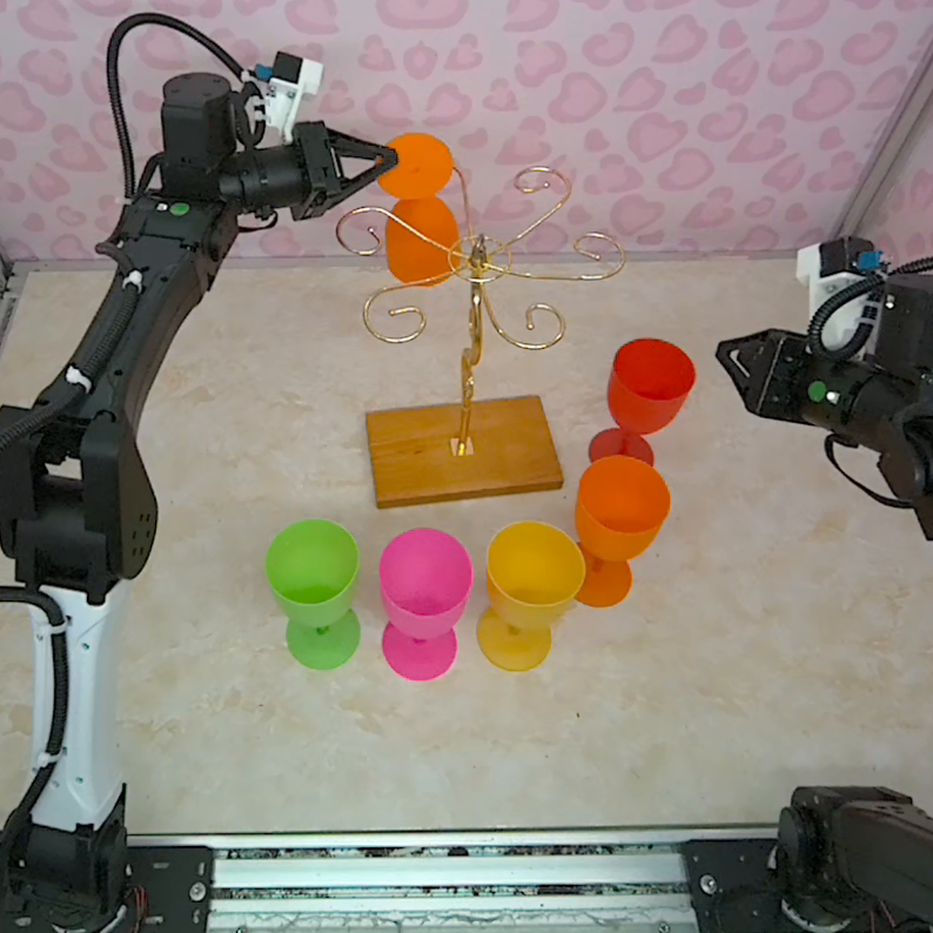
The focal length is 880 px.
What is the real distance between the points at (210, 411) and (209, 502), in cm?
12.8
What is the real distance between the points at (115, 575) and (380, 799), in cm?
37.4
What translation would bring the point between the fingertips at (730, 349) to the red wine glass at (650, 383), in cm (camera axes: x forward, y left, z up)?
13.5, 2.7, -3.7
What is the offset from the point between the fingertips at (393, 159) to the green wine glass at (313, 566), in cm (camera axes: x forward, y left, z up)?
-1.2, 7.6, -38.7
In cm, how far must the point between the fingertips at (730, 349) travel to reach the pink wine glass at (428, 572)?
33.9
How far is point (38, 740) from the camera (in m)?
0.630
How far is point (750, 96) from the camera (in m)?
1.070
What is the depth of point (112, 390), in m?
0.596
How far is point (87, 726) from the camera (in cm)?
62.8
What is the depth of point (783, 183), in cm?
117.8
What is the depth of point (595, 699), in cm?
85.6
